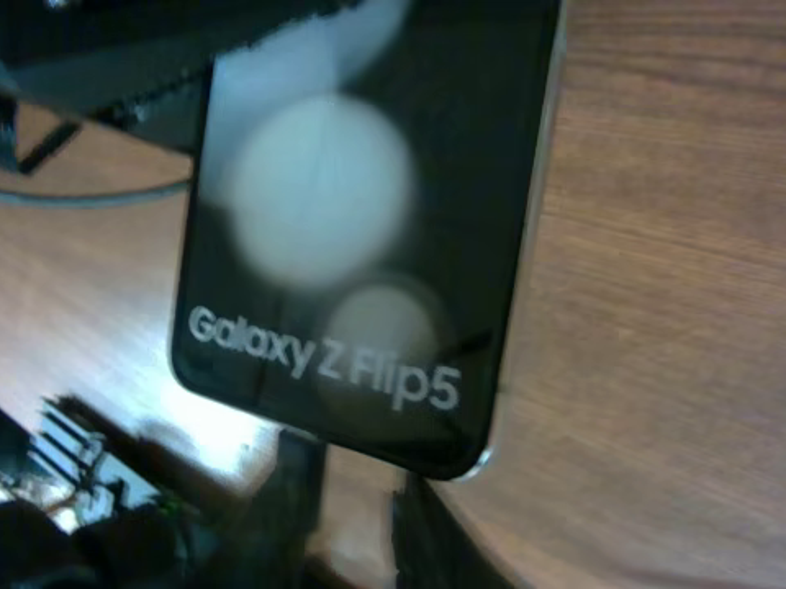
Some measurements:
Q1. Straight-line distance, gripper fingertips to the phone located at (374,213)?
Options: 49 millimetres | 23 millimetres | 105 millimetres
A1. 49 millimetres

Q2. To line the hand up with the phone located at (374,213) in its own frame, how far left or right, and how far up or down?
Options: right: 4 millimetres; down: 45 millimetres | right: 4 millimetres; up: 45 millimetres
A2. right: 4 millimetres; up: 45 millimetres

